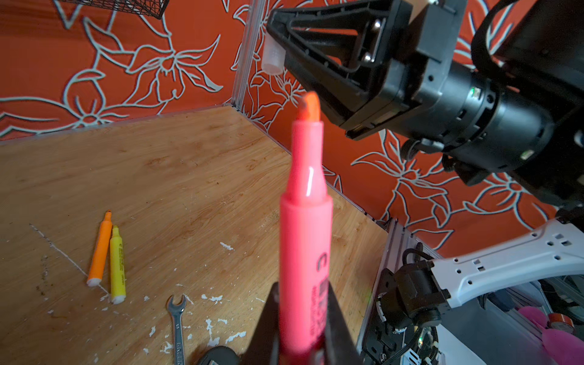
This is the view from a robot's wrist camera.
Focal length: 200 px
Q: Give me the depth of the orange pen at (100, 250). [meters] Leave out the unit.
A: 0.314
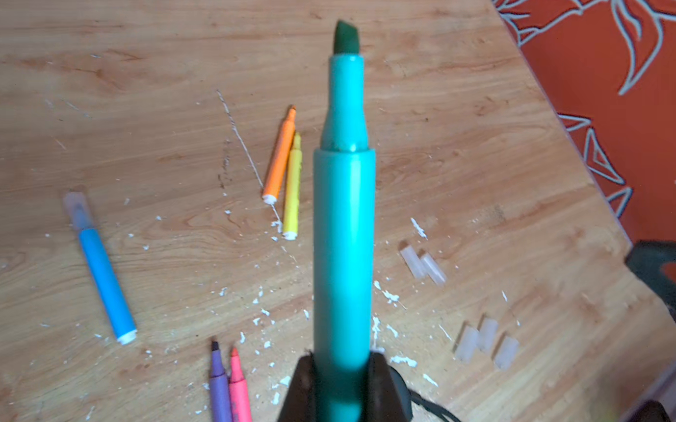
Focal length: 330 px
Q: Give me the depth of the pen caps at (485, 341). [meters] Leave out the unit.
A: 0.397
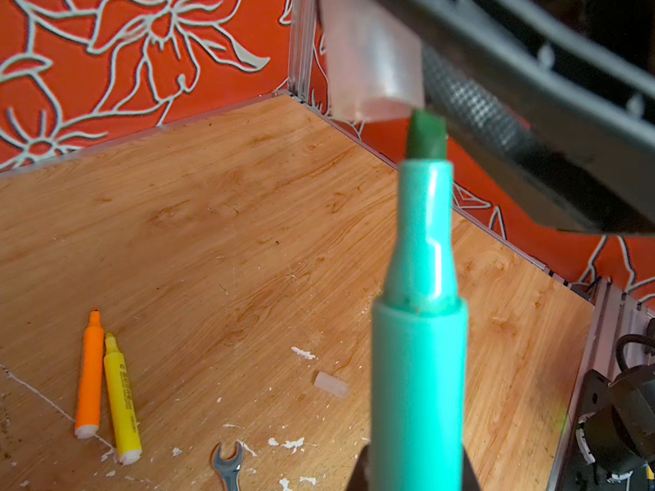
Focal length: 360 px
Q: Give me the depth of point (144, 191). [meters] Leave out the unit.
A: 0.557
